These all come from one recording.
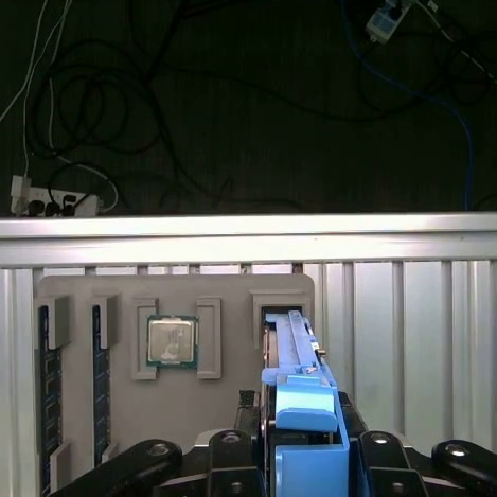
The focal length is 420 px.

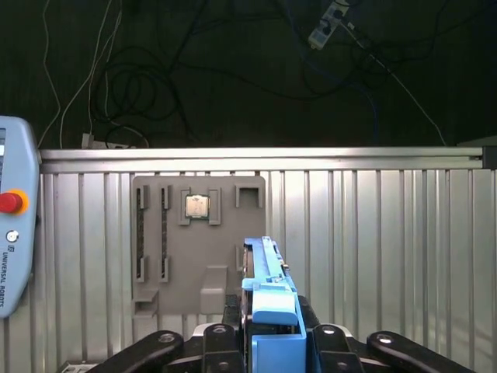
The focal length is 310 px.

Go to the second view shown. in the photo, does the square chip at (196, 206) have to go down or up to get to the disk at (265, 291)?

down

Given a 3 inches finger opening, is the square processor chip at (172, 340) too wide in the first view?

nope

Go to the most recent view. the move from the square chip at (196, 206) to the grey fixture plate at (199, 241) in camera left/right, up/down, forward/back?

0.1 inches right, 2.1 inches down and 0.4 inches forward

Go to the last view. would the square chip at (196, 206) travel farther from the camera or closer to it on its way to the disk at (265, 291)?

closer

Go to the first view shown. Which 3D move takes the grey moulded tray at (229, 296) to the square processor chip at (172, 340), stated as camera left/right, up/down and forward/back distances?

1.6 inches left, 1.2 inches down and 0.5 inches back

